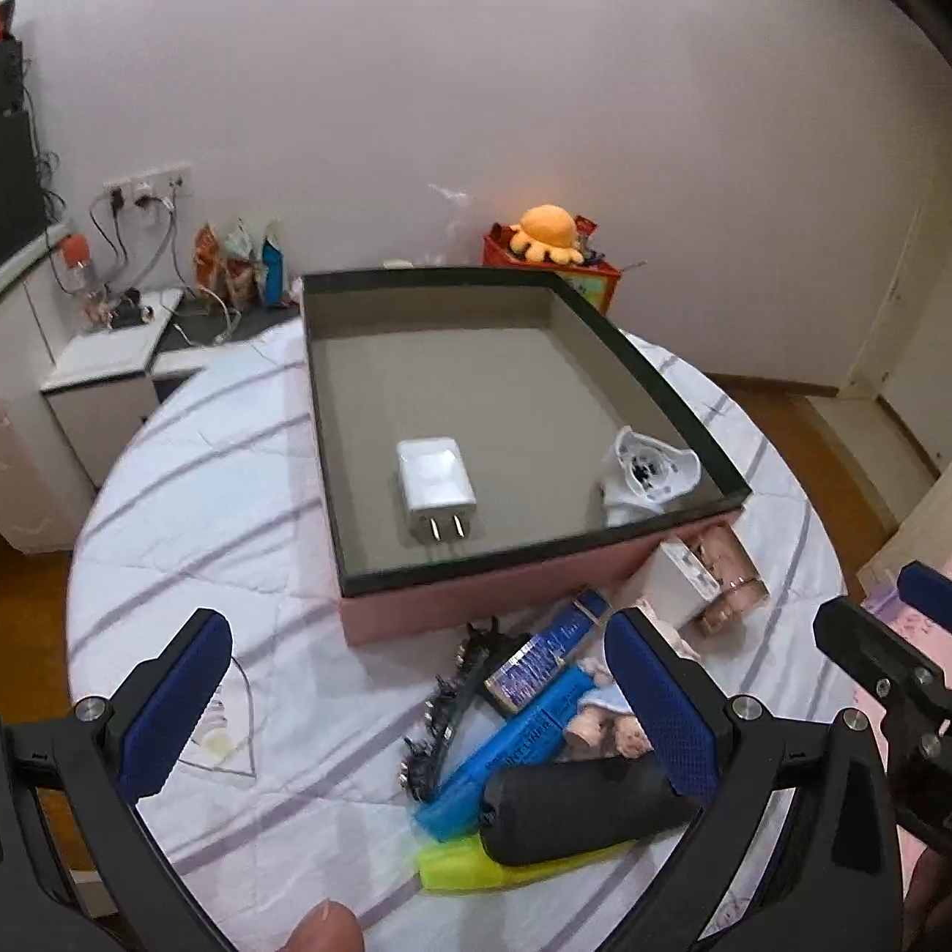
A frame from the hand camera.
The true width of the white charger near x=434, y=480 is 0.036 meters.
distance from the white charger near x=434, y=480 to the yellow highlighter near x=459, y=864 is roughly 0.190 meters
From the lens, the black hair clip is about 0.198 meters away.
The picture puts the white charger near x=434, y=480 at a depth of 0.245 meters.
